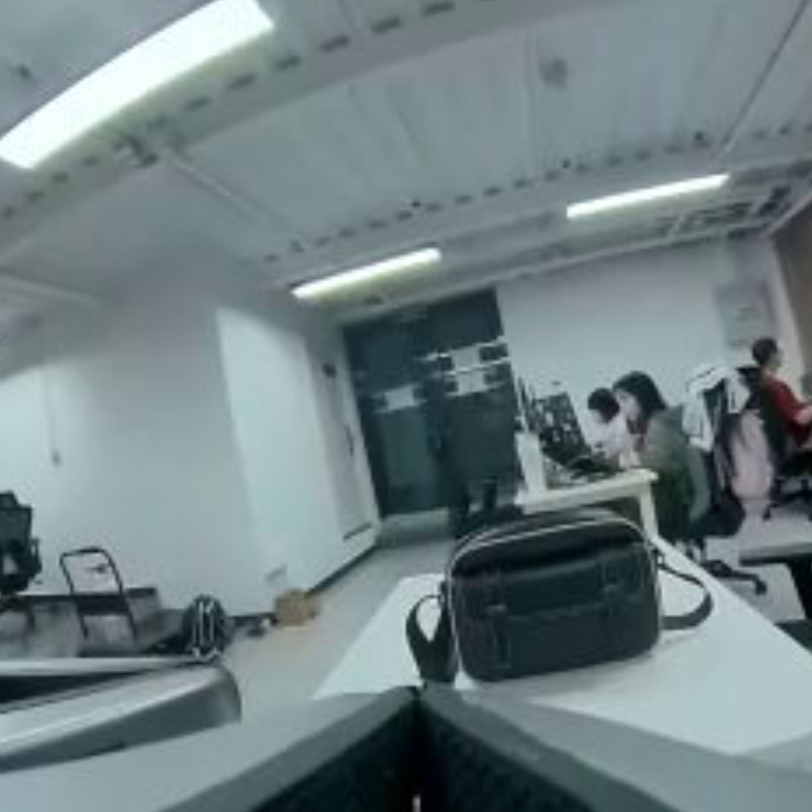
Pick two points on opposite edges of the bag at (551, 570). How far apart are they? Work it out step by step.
Real span ≈ 18.3 cm
Endpoints: (543, 517), (567, 669)
Span in pixels = √((567 - 543)² + (669 - 517)²) = 154 px
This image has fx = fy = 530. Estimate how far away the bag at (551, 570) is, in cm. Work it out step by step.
Distance = focal length × real span / span in pixels = 530 × 18.3 / 154 = 63.0 cm
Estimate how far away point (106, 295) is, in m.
3.81
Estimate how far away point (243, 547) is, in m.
3.58
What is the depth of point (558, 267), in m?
4.94
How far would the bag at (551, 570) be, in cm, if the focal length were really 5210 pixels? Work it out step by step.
Distance = focal length × real span / span in pixels = 5210 × 18.3 / 154 = 619.1 cm
